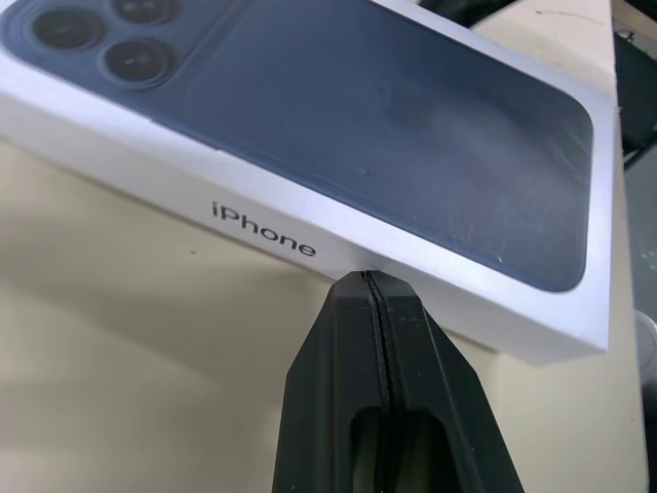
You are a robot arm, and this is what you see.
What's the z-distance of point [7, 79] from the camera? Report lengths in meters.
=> 0.086
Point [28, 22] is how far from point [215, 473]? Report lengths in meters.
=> 0.110
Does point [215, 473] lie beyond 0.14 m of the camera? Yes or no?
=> No
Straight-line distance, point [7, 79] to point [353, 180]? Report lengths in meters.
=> 0.078
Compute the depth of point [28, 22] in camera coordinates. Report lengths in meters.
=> 0.092
